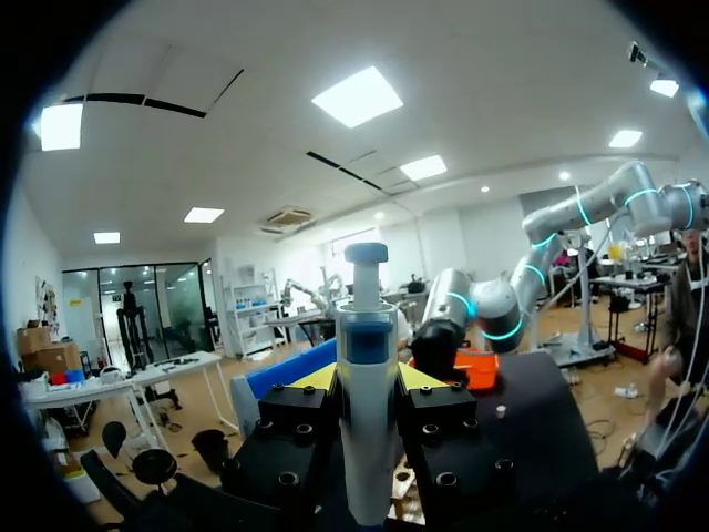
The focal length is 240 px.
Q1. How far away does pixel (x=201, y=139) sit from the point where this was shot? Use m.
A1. 1.47

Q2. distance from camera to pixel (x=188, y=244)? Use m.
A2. 4.19

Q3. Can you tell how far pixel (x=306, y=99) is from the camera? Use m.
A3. 1.46

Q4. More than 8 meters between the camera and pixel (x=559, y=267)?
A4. no

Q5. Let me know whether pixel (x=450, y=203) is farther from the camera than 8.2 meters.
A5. no

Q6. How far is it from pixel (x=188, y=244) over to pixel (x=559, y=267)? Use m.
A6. 8.02

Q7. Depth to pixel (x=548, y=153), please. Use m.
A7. 2.48

